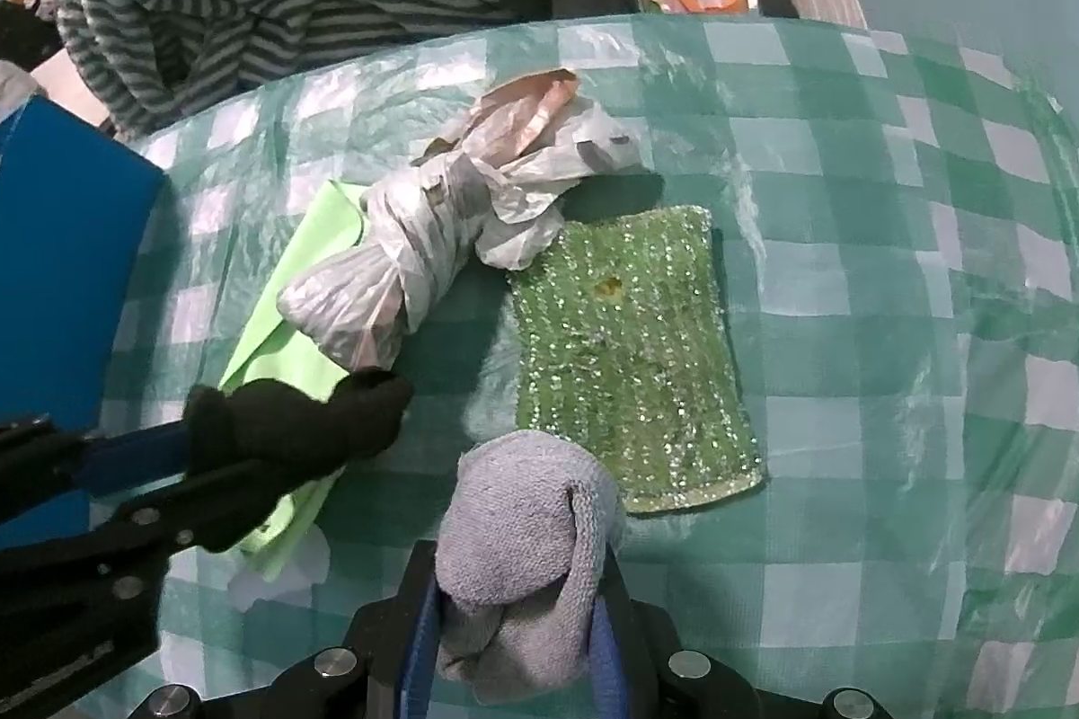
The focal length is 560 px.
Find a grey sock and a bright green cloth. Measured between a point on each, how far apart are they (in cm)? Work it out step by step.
Grey sock: pixel (526, 528), depth ≈ 10.2 cm
Bright green cloth: pixel (272, 349), depth ≈ 22.6 cm
Difference in the image plane ≈ 11.9 cm
Depth difference = 22.6 - 10.2 = 12.4 cm
Total distance = √(difference in the image plane² + depth difference²) = √(11.9² + 12.4²) = 17.2 cm
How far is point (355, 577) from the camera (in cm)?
20.7
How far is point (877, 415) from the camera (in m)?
0.165
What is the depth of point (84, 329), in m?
0.240
